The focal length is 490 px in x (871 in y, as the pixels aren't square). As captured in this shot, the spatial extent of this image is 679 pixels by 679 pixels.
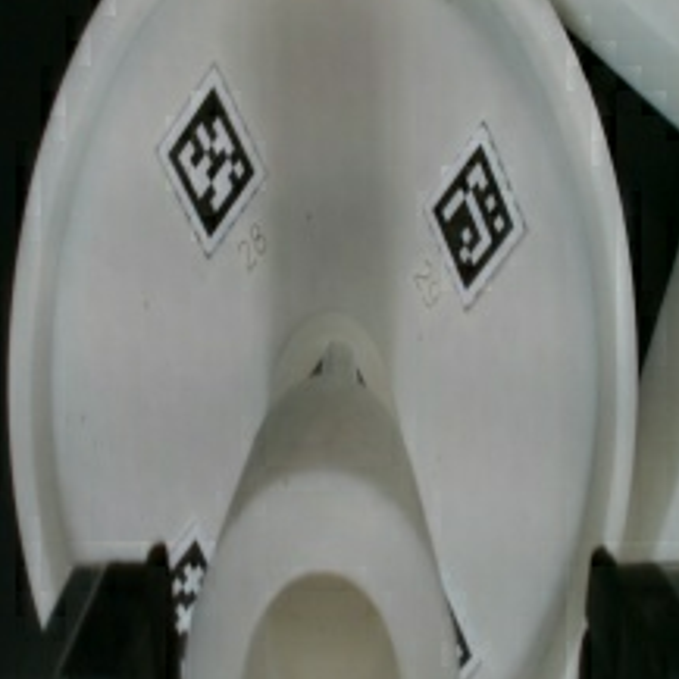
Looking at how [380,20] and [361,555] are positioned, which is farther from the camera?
[380,20]

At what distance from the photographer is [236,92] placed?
15.9 cm

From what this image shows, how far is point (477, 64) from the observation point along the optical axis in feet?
0.526

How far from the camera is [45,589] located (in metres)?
0.162

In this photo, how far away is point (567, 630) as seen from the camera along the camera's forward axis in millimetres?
173

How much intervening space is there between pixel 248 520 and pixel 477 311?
0.115 meters

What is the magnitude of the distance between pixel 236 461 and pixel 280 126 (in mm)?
66

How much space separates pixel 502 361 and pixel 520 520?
1.33 inches

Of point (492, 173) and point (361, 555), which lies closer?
point (361, 555)

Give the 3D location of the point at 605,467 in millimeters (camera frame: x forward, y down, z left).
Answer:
(168, 25, -91)

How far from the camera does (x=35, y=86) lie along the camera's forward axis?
0.525 ft

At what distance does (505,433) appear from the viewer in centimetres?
17.3

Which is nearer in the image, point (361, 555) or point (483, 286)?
point (361, 555)

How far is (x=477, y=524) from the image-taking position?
0.176 m

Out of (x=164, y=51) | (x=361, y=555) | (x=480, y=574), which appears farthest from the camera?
(x=480, y=574)

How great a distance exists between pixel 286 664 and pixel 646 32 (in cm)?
14.0

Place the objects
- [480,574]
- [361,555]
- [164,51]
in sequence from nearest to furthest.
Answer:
[361,555] → [164,51] → [480,574]

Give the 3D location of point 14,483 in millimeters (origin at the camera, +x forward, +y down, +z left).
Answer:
(159, 26, 103)

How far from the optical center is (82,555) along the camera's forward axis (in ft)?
0.563

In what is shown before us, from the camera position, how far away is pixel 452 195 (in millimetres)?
165

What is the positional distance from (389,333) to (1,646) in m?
0.151

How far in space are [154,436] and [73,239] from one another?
0.144ft

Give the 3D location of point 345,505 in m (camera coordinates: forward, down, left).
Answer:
(0.073, 0.014, -0.001)
